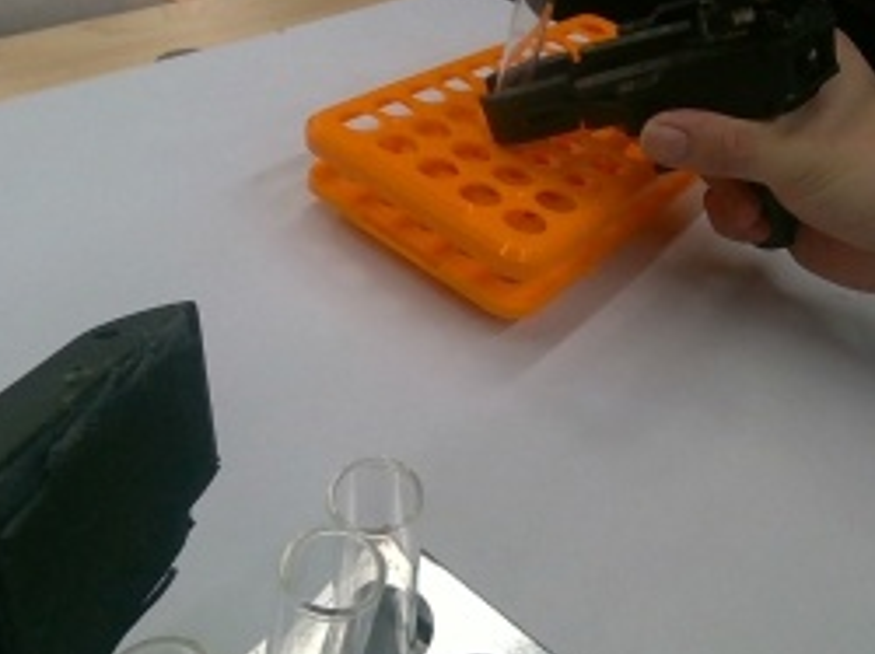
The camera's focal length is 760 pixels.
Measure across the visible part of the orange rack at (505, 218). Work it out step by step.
Real span ≈ 12.7 cm
Edge pixels: (368, 96), (603, 254)
Span in pixels = √((603 - 368)² + (254 - 96)²) = 283 px
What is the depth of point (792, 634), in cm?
24.3
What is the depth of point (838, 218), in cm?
30.0
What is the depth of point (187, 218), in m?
0.333
